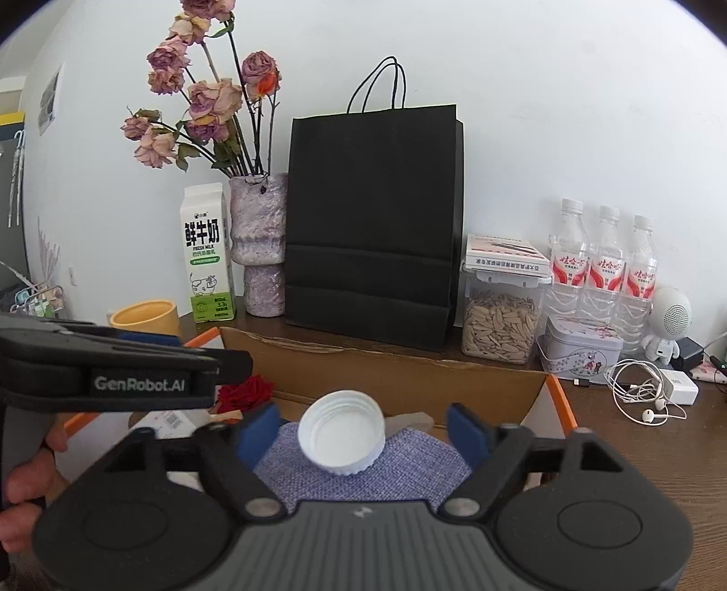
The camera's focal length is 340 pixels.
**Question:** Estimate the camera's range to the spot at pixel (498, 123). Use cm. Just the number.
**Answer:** 41.4

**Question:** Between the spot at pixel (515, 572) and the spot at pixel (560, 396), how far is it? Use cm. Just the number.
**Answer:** 21.6

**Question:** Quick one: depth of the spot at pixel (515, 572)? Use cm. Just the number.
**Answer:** 3.7

